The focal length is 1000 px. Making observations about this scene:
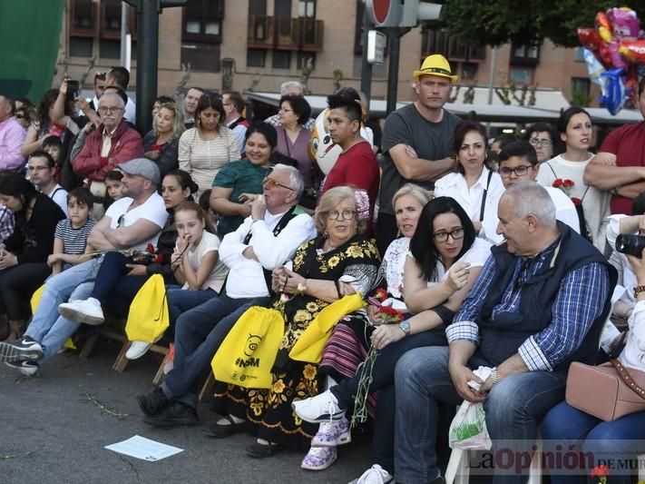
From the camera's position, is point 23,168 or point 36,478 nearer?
point 36,478

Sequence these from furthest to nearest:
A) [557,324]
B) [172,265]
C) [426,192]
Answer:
[172,265] → [426,192] → [557,324]

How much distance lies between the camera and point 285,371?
5.83m

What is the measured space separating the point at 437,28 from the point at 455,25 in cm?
270

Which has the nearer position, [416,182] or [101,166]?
[416,182]

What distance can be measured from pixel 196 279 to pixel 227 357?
1128mm

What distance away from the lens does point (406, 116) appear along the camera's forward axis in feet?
21.8

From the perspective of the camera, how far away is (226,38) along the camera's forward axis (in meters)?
38.3

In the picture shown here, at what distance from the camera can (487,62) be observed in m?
40.7

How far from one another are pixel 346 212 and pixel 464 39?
17718 mm

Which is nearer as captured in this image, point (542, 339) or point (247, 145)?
point (542, 339)

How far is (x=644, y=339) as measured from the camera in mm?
4369

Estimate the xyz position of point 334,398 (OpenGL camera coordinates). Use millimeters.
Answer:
(64, -848, -5453)

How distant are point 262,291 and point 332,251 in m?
0.66

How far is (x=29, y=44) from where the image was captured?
39.8 ft

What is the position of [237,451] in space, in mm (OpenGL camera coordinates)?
(-495, -1217, -5826)

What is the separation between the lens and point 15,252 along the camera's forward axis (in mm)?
8115

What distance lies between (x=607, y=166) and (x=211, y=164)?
3.47 metres

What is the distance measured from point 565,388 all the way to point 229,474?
1.90 meters

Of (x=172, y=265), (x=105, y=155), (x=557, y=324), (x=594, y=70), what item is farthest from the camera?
(x=594, y=70)

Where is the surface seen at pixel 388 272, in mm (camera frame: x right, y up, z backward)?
(381, -177, -5779)

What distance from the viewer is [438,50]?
130 feet

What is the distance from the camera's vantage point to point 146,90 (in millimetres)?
8541
